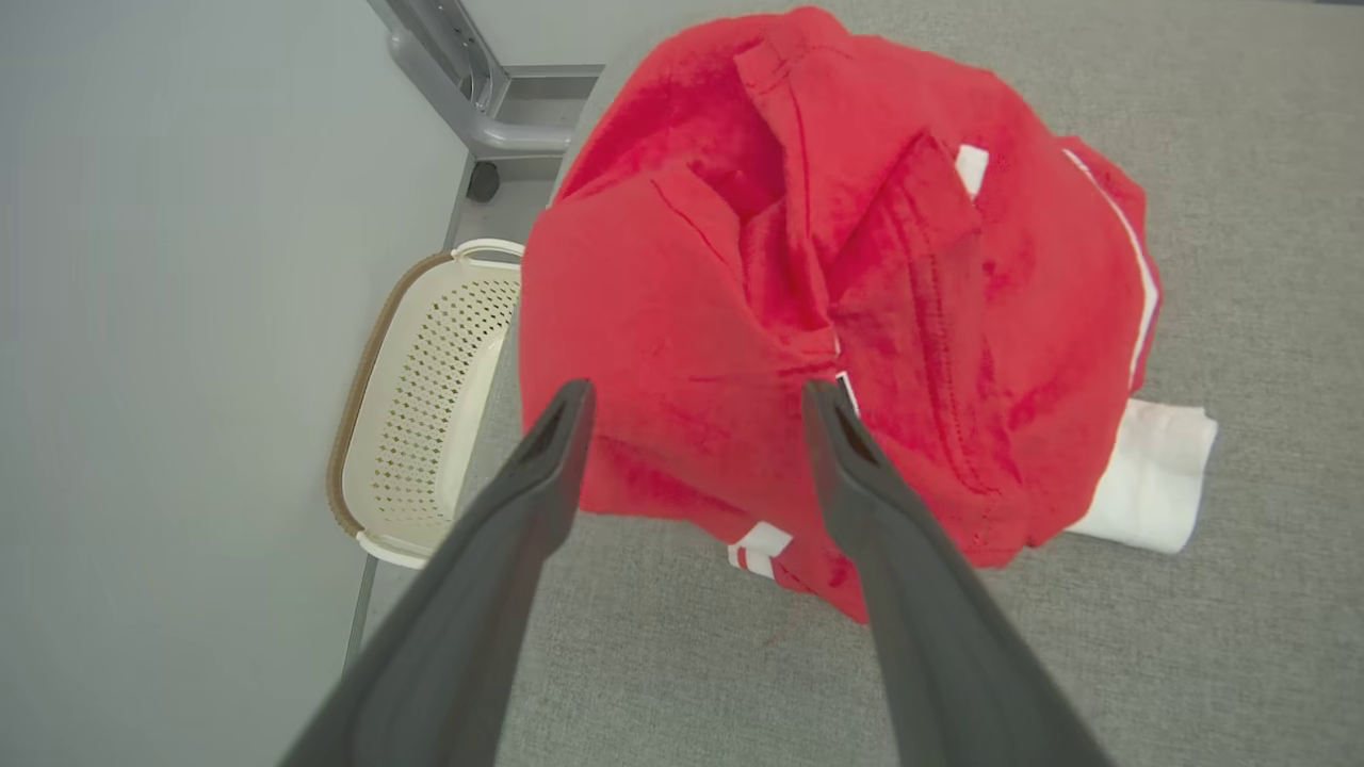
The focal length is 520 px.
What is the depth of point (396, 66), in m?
0.570
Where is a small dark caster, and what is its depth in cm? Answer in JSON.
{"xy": [484, 181], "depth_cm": 77.6}
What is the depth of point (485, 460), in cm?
27.1
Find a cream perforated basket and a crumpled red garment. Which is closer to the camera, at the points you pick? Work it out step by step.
Cream perforated basket: at (356, 405), depth ~ 52.1 cm
Crumpled red garment: at (810, 265), depth ~ 12.4 cm
Compare the depths: 12.4 < 52.1
Answer: crumpled red garment
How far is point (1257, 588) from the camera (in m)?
0.169
